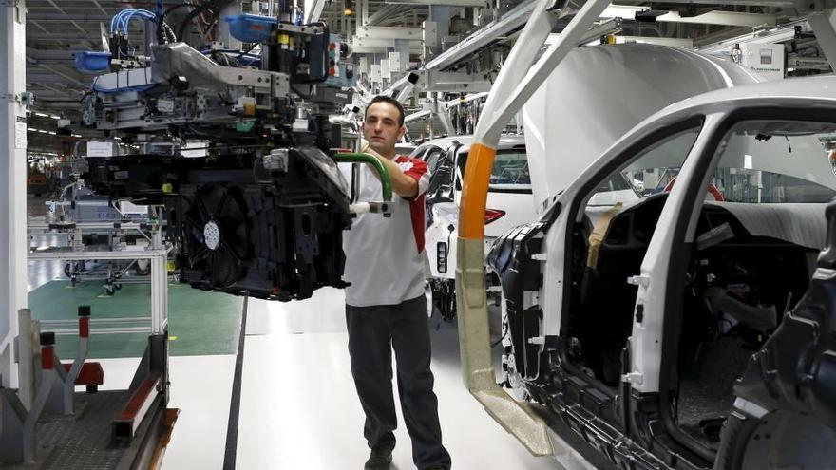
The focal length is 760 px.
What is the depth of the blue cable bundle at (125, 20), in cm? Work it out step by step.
Edges: (110, 33), (154, 13)
True size ≈ 20.4 cm
Size in pixels = √((154 - 110)² + (33 - 13)²) = 48 px
Distance from the camera = focal length × true size / size in pixels = 760 × 20.4 / 48 = 323.0 cm
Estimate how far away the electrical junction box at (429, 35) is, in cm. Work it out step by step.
Edges: (429, 20), (430, 46)
True size ≈ 27.5 cm
Size in pixels = √((430 - 429)² + (46 - 20)²) = 26 px
Distance from the camera = focal length × true size / size in pixels = 760 × 27.5 / 26 = 803.8 cm
